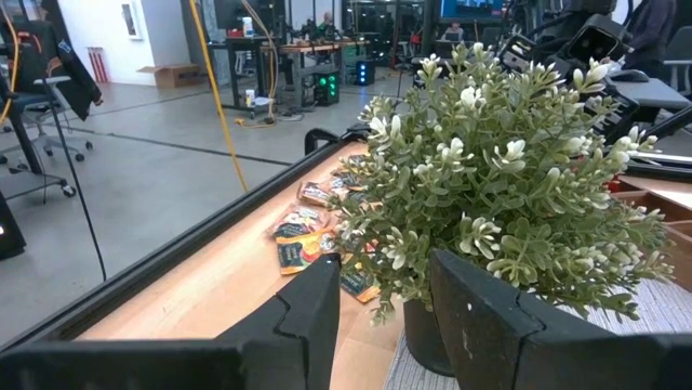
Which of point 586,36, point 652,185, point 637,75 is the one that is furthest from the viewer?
point 637,75

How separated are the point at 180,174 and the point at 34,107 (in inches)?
48.13

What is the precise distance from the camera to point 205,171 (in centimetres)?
275.8

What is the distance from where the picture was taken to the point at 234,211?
0.472m

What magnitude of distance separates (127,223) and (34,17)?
1.968 metres

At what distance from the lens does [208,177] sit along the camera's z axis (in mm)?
2670

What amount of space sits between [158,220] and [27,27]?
6.535 feet

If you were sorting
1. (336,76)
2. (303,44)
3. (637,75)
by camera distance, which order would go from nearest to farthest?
(637,75)
(303,44)
(336,76)

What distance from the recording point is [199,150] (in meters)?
3.209

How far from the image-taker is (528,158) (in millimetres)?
161

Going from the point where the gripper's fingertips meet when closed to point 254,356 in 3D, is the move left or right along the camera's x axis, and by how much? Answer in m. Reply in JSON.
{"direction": "left", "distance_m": 0.021}

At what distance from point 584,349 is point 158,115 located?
5004mm

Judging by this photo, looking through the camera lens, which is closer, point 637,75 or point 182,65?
point 637,75

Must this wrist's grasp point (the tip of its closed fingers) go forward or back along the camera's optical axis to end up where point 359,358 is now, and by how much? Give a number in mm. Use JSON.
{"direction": "forward", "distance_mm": 168}

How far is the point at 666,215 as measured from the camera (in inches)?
17.11

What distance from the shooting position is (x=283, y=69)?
4235 millimetres

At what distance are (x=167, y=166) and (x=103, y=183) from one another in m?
0.462

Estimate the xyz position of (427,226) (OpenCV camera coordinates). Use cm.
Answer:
(3.7, 1.3, 16.7)

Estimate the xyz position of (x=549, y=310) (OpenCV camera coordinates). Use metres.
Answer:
(0.037, 0.021, 0.065)

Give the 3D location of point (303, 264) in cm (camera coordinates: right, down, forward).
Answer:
(-5.0, 7.2, 38.0)

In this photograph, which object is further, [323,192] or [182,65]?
[182,65]

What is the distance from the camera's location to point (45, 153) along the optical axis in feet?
9.585

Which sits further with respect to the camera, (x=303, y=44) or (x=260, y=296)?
(x=303, y=44)

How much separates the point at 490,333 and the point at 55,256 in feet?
7.435

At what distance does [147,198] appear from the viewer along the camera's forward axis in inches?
91.75

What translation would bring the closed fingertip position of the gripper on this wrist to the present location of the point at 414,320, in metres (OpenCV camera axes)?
(0.039, 0.072, 0.152)

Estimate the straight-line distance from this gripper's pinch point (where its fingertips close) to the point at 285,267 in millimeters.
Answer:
284
